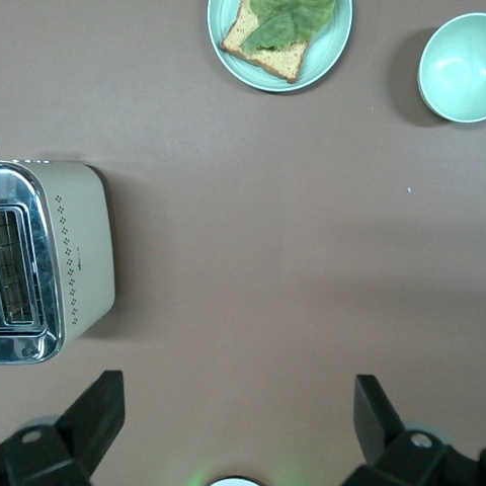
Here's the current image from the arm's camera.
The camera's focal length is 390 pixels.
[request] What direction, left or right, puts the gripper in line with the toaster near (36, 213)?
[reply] I'm going with left.
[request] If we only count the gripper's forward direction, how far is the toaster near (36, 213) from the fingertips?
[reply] Estimated 295 mm.
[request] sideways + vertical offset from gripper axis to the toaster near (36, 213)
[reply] Shift 254 mm to the left and 76 mm up.
